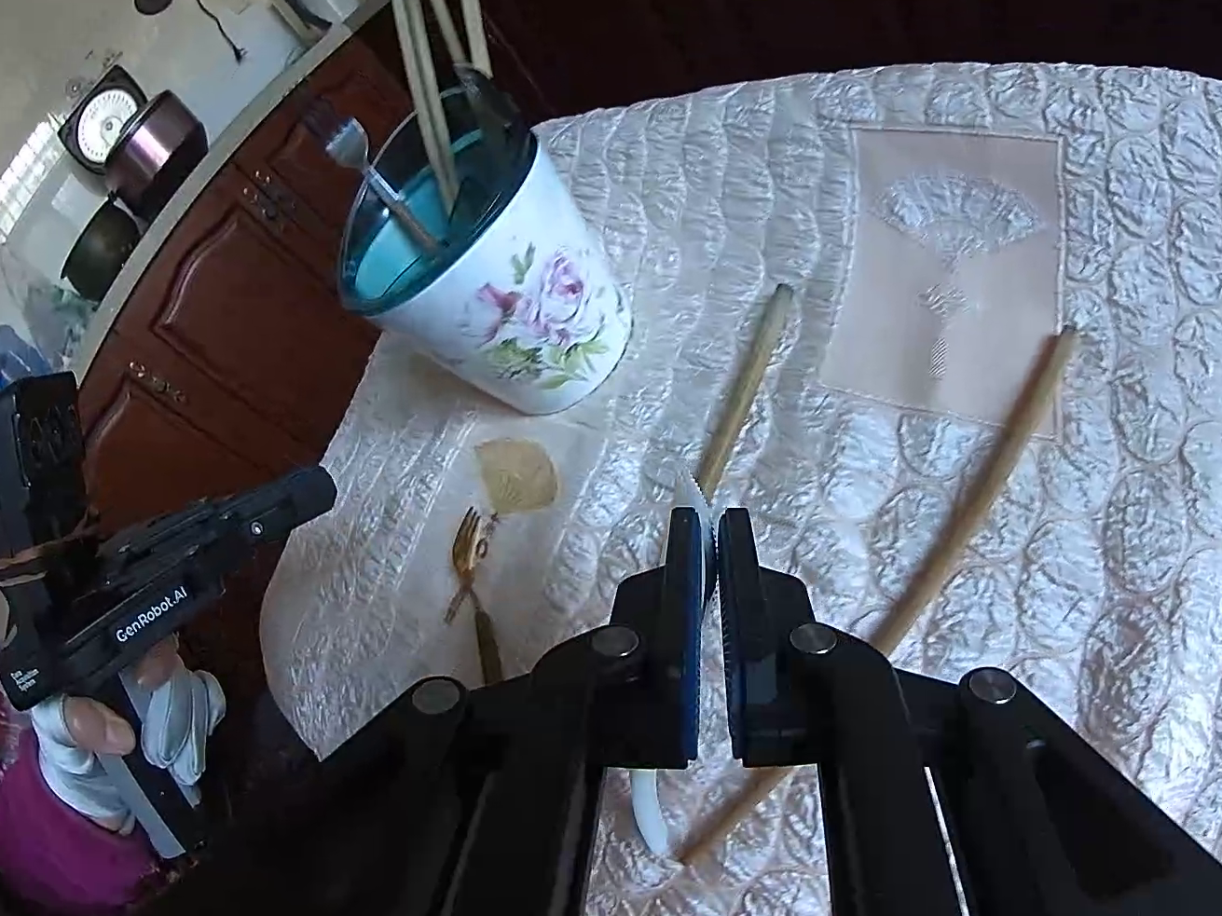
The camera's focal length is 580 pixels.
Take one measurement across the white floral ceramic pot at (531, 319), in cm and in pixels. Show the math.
Real span ≈ 9.3 cm
Edge pixels: (460, 376), (597, 236)
Span in the image = √((597 - 460)² + (376 - 236)²) = 196 px
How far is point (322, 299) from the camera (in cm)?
105.7
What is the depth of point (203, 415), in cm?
83.9
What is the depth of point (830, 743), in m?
0.061
